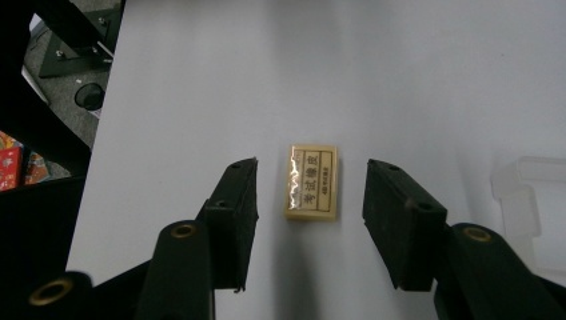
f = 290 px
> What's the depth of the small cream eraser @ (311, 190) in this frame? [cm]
~12.5 cm.
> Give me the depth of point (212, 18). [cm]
~18.9 cm.
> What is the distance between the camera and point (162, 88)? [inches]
~6.8 in.
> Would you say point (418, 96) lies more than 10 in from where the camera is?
No.
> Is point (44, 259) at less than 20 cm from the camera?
No.
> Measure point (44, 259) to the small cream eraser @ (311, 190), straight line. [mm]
~275 mm.
